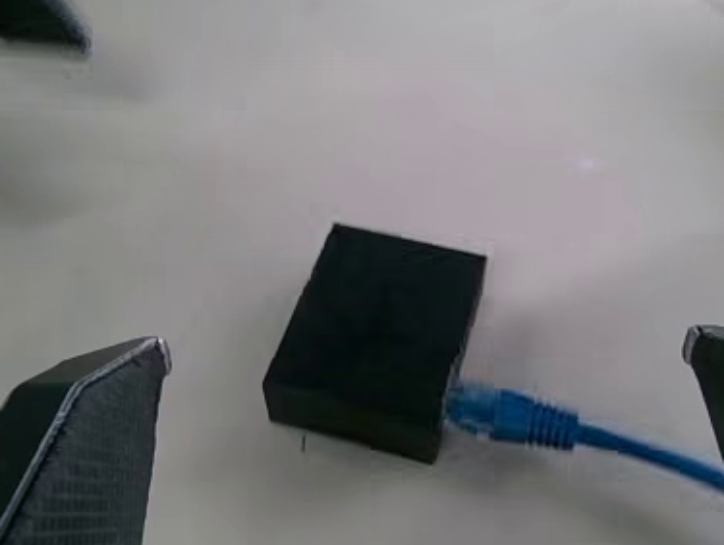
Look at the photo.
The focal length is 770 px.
Measured from the camera, the surface at (452, 283) is 7.4 inches away.
The straight-line distance between the surface at (273, 505) and the surface at (499, 526) is 1.9 inches.
Looking through the camera, the surface at (2, 472) is about 2.6 inches away.
The estimated depth of the surface at (499, 526) from the camera is 6.3 inches.
The distance from the camera to the surface at (273, 505) is 6.4 inches.
The surface at (443, 387) sits 6.7 inches from the camera.
In camera coordinates, the surface at (479, 290) has a depth of 7.4 inches.
